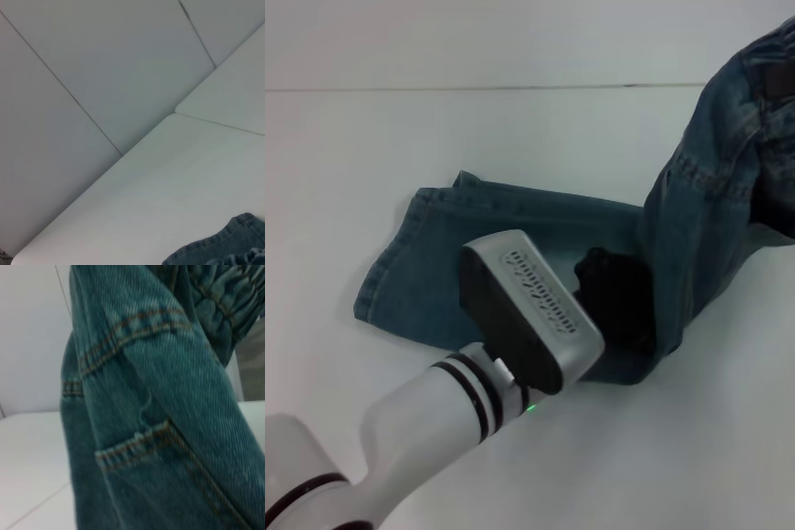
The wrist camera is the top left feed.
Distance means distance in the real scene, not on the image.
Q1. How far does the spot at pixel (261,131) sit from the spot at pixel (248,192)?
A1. 157 millimetres

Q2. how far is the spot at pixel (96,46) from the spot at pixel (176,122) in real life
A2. 290 millimetres

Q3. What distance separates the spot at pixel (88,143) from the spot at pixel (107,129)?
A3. 62 millimetres

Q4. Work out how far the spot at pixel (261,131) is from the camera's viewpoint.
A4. 665 millimetres

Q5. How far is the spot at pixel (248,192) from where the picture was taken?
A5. 565 millimetres

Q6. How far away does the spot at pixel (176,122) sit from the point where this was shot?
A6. 911 millimetres

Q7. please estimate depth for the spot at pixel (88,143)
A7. 909 millimetres

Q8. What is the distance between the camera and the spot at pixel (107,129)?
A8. 924 millimetres

